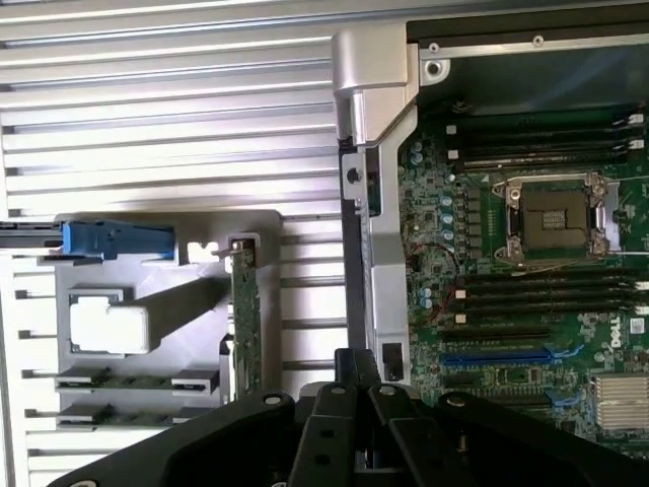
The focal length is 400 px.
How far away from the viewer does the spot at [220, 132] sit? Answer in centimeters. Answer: 37.5 centimeters.
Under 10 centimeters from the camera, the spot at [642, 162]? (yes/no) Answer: No.
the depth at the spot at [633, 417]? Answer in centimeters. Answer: 33.6 centimeters.
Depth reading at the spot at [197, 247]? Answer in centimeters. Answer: 36.2 centimeters.
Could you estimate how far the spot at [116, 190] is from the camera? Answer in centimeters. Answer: 38.3 centimeters.
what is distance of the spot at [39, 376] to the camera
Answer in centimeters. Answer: 39.7 centimeters.
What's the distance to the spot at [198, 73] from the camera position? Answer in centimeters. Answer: 37.4 centimeters.
